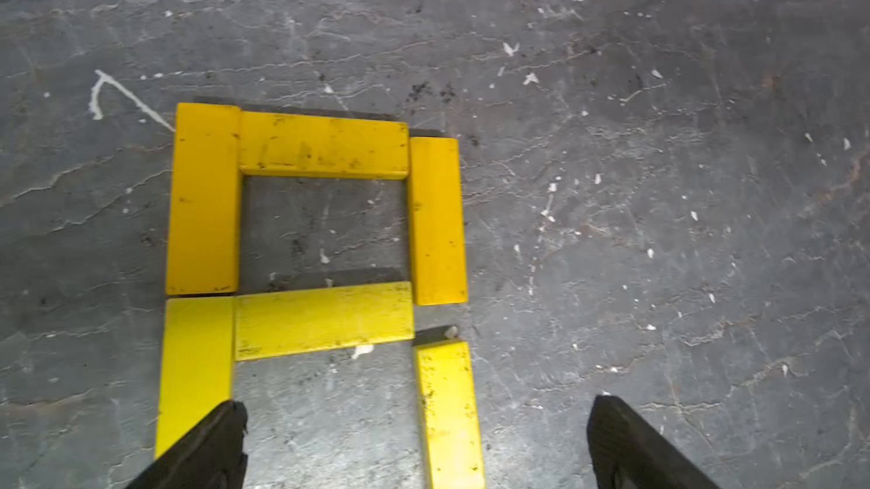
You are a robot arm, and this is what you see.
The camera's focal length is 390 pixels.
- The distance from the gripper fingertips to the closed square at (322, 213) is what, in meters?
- 0.147 meters in a straight line.
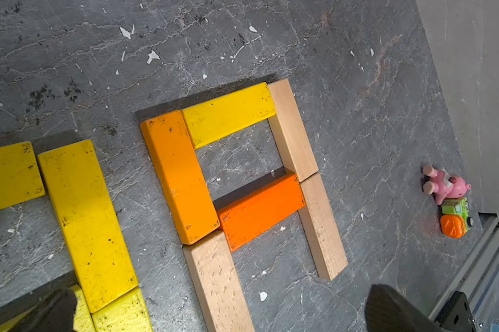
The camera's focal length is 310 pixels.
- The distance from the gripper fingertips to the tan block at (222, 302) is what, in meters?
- 0.138 meters in a straight line.
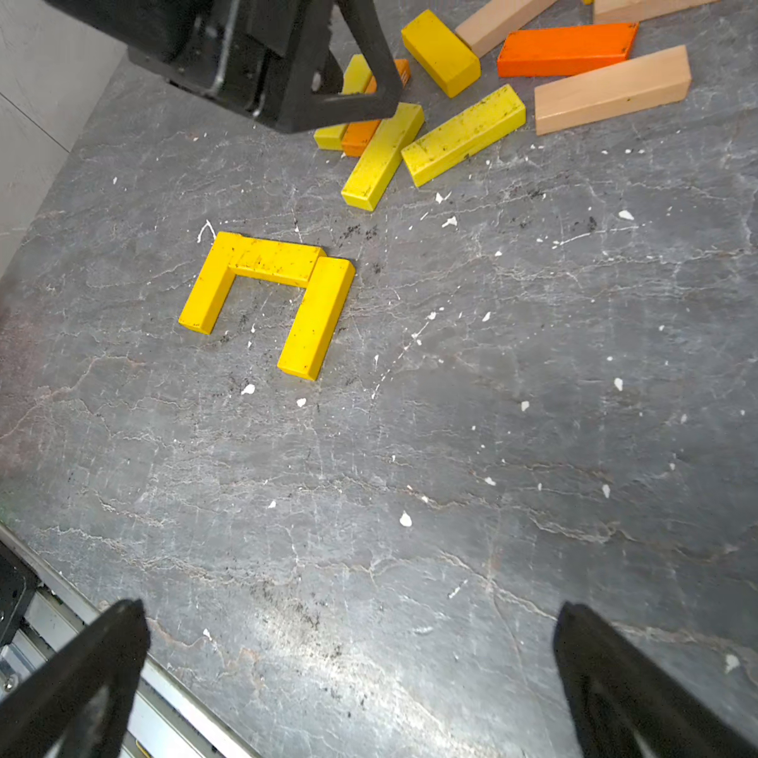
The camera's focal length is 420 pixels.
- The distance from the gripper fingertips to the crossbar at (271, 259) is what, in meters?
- 0.307 meters in a straight line.
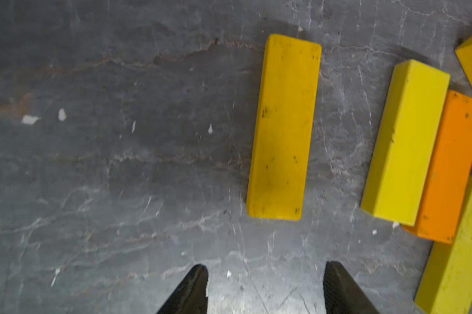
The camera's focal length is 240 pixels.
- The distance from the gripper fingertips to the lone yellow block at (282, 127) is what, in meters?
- 0.068 meters in a straight line.
